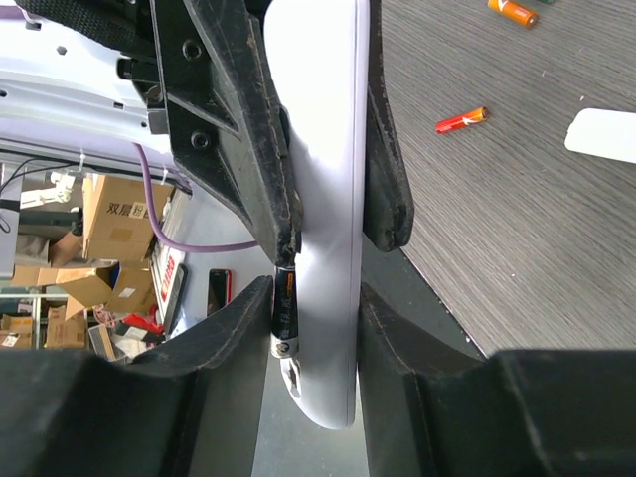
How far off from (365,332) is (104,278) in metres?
3.103

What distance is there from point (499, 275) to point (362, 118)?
0.232m

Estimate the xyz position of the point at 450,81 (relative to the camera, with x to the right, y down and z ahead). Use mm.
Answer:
(111, -132, 328)

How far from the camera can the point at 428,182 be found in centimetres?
33.8

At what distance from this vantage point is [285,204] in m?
0.088

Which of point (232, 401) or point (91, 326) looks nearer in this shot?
point (232, 401)

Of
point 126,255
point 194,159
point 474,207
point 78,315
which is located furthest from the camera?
point 78,315

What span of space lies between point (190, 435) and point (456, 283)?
280 mm

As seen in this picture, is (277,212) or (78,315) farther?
(78,315)

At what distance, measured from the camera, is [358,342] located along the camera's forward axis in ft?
0.405

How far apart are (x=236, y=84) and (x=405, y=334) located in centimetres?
7.2

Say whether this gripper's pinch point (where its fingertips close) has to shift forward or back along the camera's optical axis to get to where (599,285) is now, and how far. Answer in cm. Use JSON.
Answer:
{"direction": "forward", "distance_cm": 8.4}

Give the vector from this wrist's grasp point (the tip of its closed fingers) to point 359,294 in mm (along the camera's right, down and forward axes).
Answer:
(15, -1, -34)

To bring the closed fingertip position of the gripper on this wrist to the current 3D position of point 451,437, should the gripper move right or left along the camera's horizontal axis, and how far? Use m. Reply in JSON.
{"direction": "right", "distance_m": 0.020}

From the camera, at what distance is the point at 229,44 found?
96mm

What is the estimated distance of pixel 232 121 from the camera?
0.108 metres

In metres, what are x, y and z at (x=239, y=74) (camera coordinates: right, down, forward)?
(-0.019, -0.040, 0.094)

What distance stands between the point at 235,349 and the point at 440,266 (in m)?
0.266

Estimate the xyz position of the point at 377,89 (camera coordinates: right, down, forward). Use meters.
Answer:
(0.015, -0.039, 0.103)

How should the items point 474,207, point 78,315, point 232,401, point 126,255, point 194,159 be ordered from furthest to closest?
1. point 78,315
2. point 126,255
3. point 474,207
4. point 194,159
5. point 232,401

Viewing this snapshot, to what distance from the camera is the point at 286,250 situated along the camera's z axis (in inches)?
3.55

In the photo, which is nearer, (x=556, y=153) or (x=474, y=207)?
(x=556, y=153)

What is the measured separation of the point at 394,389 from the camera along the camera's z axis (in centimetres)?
7.1

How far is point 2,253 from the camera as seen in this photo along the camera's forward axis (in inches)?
25.22

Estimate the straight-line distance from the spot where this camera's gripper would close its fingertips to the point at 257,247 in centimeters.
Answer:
41.9

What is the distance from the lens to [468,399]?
4.5cm

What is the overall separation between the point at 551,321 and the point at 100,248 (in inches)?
36.29
